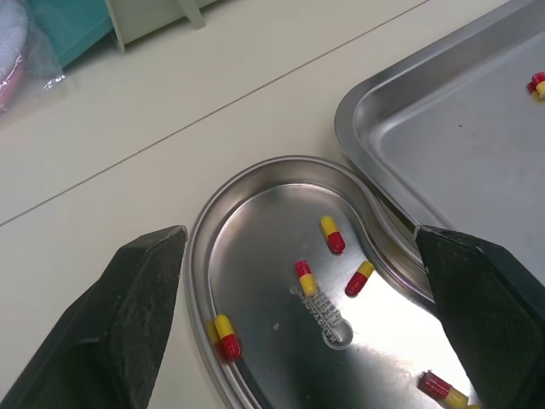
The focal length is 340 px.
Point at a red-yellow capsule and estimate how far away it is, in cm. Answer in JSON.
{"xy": [329, 230], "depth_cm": 19.2}
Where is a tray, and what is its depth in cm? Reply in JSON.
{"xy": [444, 129], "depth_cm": 22.0}
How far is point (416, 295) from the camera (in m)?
0.171
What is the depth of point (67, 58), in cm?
32.4
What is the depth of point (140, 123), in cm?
27.9
